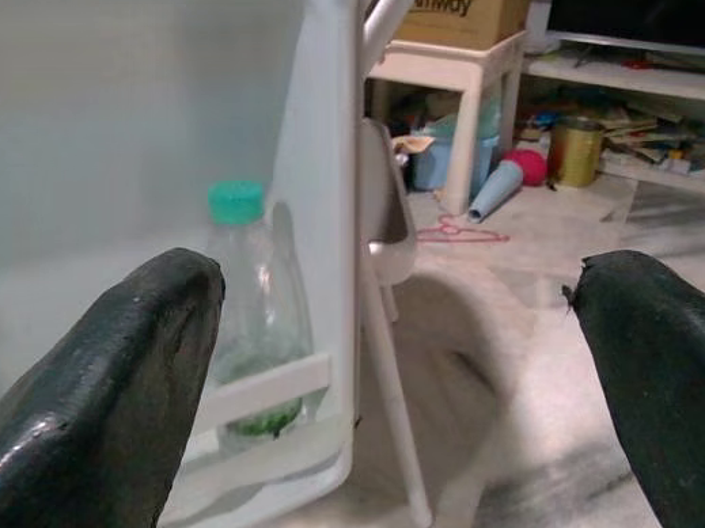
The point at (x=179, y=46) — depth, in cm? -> 26 cm.
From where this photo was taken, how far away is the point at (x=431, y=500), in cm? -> 77 cm.
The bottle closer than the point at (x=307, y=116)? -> No.
